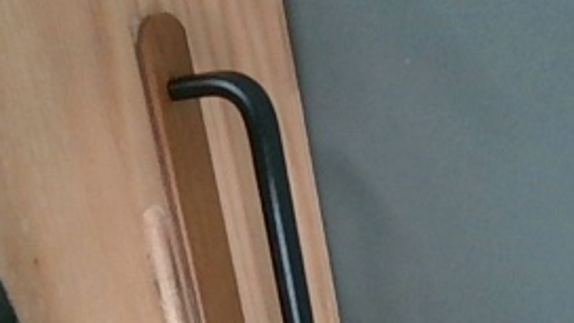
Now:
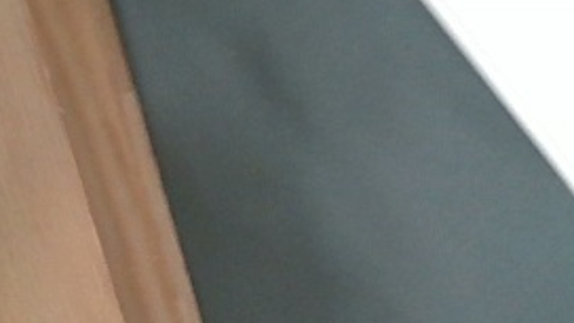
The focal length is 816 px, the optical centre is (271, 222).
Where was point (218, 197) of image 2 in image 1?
[374, 198]
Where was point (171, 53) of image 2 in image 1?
[344, 56]
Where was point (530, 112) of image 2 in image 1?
out of view
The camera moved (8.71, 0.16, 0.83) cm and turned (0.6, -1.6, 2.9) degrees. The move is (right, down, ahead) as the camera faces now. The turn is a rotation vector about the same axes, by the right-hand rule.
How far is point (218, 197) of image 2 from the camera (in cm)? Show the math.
Match in image 1: (374, 198)
Lens distortion: small
With the camera's turn undone = (374, 198) rotated by (-0.6, 1.6, -2.9) degrees = (396, 201)
Parallax in x = 396 - 218 = 178 px
Pixels from centre = 396 - 271 = 125 px
Depth = (focal length * move right - pixels from centre * move ahead) / parallax = (816 * 8.71 - 125 * 0.83) / 178 = (7107.36 - 103.75) / 178 = 7003.61 / 178 = 39.3 cm
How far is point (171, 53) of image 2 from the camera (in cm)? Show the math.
Match in image 1: (344, 56)
Lens distortion: small
With the camera's turn undone = (344, 56) rotated by (-0.6, 1.6, -2.9) degrees = (359, 60)
Parallax in x = 359 - 171 = 188 px
Pixels from centre = 359 - 271 = 88 px
Depth = (focal length * move right - pixels from centre * move ahead) / parallax = (816 * 8.71 - 88 * 0.83) / 188 = (7107.36 - 73.04) / 188 = 7034.32 / 188 = 37.4 cm
